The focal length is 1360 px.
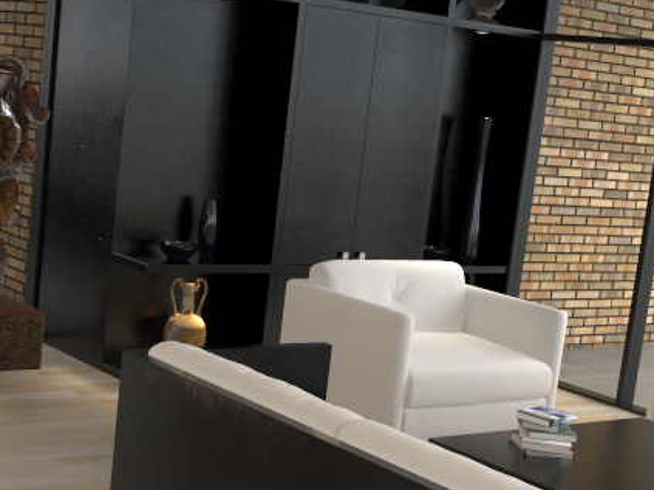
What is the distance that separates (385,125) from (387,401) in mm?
2412

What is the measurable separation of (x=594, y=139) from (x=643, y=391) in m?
1.48

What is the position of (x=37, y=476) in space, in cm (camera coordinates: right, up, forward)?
(-113, -91, 527)

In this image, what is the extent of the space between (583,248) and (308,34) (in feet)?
6.95

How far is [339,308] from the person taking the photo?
230 inches

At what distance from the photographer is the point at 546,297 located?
8.25m

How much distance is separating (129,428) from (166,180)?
314cm

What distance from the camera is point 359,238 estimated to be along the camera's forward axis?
25.1ft

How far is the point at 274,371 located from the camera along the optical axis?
180 inches

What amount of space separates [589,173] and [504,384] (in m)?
2.44

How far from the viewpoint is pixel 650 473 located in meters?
5.03

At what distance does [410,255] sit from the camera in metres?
7.91

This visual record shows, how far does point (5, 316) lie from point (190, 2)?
1.88m

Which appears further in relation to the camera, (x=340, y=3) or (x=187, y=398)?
(x=340, y=3)

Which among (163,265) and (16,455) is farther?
(163,265)

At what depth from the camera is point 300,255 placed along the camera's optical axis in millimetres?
7408

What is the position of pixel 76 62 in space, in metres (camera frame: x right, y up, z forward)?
(-1.35, 0.98, 7.40)

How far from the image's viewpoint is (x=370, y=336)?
569 centimetres

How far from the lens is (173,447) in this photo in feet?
13.2

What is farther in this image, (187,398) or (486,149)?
(486,149)

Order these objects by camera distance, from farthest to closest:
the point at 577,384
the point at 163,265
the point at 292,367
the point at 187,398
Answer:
the point at 577,384
the point at 163,265
the point at 292,367
the point at 187,398

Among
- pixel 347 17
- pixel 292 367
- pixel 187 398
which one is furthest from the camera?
pixel 347 17

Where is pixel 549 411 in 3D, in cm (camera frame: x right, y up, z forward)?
(85, -64, 518)
